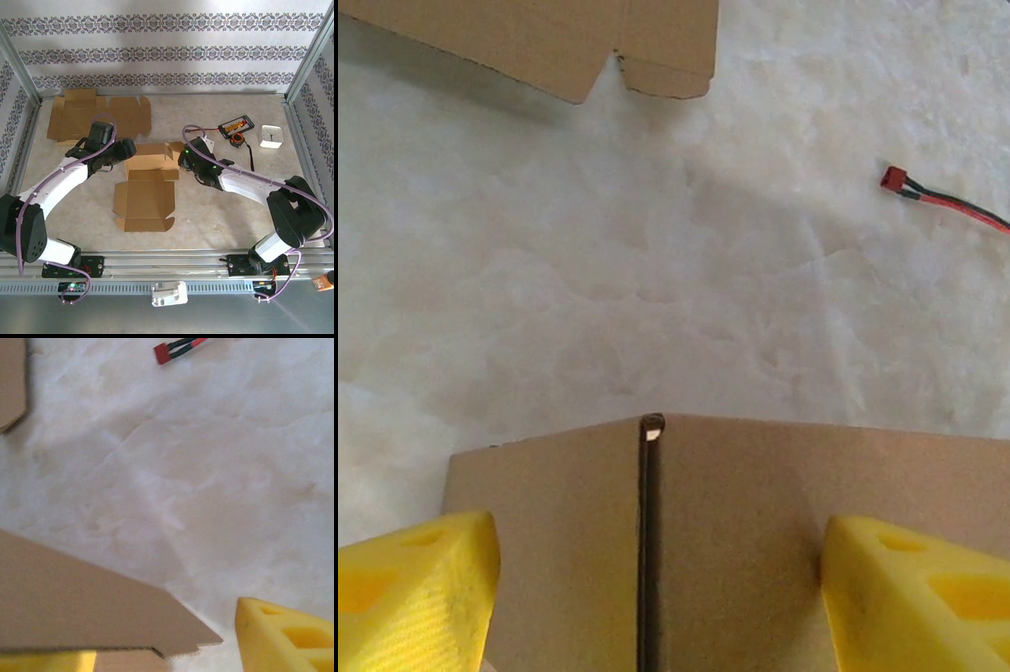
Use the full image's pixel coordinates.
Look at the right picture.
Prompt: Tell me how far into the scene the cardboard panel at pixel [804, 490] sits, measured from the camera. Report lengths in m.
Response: 0.101 m

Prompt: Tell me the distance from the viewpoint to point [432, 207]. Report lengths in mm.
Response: 209 mm

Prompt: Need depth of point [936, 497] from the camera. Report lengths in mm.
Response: 123 mm

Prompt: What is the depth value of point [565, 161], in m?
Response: 0.240 m

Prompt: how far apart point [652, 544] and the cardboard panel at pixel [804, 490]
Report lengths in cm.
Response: 3.3 cm

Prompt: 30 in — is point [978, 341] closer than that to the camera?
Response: Yep

